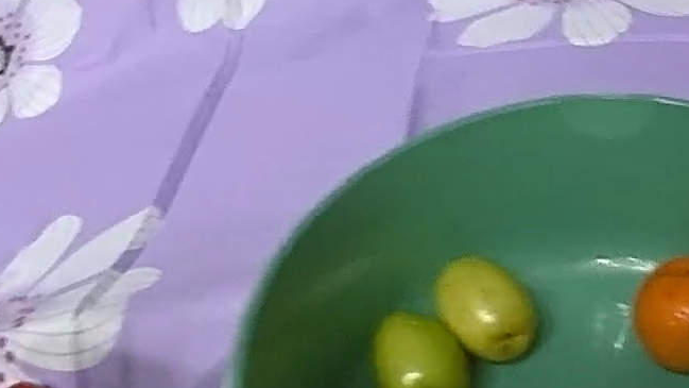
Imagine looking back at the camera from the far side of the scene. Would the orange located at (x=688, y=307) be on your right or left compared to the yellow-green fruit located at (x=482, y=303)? left
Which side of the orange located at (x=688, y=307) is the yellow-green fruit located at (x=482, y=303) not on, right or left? right
